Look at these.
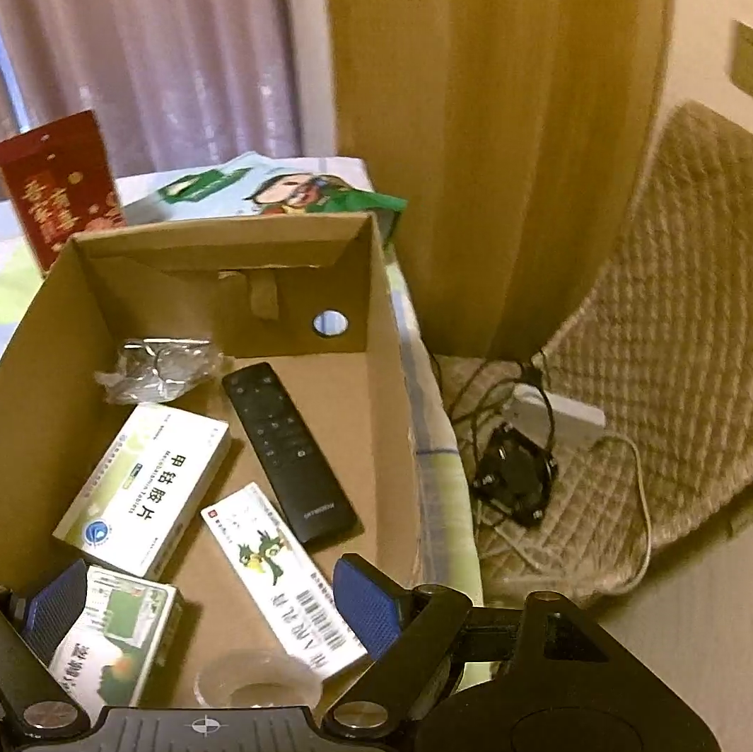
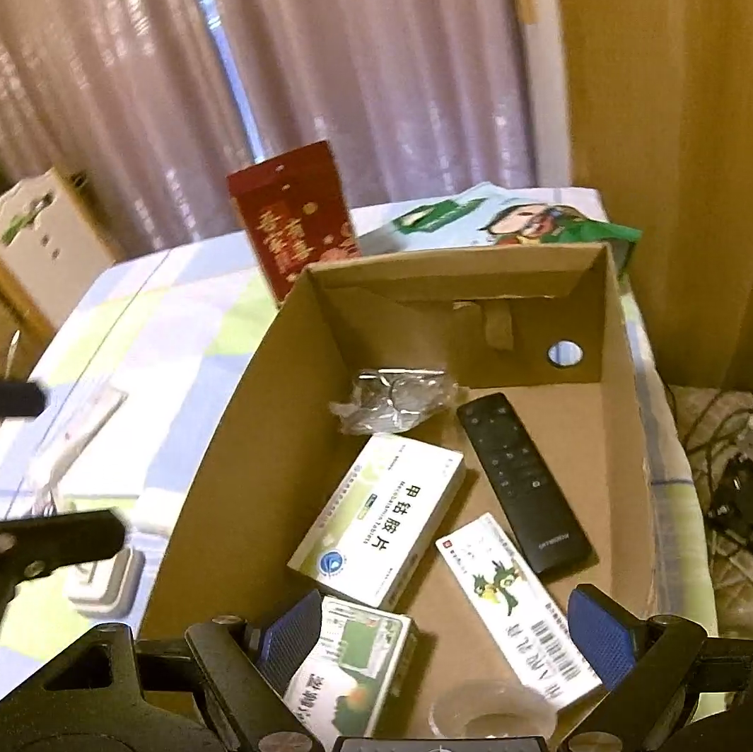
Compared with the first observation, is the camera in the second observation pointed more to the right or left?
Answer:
left
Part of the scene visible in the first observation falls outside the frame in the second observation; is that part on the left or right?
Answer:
right
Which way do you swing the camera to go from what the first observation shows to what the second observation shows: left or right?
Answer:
left
